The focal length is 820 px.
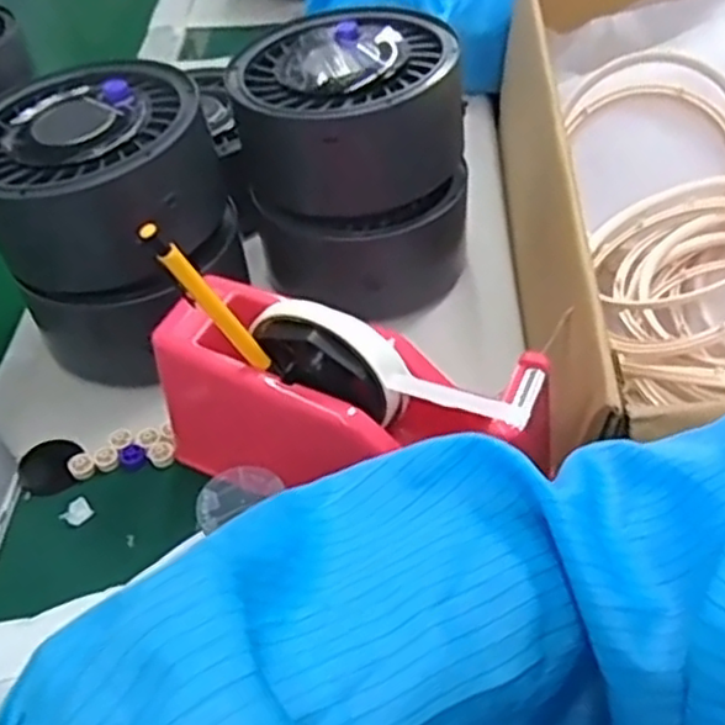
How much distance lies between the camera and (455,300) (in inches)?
22.01

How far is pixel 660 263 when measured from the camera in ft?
1.841

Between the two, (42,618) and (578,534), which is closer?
(578,534)

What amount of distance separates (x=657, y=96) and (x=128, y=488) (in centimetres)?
46.3

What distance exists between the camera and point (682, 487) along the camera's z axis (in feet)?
0.778

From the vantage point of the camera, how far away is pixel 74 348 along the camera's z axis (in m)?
0.520

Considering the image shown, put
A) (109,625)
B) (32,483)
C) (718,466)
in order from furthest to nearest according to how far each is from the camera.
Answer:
(32,483) > (718,466) > (109,625)

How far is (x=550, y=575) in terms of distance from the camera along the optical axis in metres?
0.233

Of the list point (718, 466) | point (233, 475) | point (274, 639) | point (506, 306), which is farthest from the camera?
point (506, 306)

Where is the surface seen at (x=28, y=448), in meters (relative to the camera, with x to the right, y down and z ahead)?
(-0.199, 0.051, 0.491)

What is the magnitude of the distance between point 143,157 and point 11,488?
20.0cm

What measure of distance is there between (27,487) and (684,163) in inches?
20.04

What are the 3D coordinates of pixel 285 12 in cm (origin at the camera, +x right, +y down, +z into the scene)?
(-8.1, -36.5, 89.8)

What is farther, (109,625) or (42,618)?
(42,618)

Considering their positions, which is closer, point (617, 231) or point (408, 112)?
point (408, 112)

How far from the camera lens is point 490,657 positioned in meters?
0.218

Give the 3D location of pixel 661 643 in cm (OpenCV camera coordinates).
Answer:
(7.8, 7.3, 20.9)

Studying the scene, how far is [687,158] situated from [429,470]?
1.502 ft

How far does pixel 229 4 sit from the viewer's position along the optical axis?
0.934 m

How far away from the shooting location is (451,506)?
10.09 inches

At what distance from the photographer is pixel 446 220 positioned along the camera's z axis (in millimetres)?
538

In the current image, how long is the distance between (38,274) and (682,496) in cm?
37.0

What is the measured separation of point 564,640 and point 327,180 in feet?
1.200
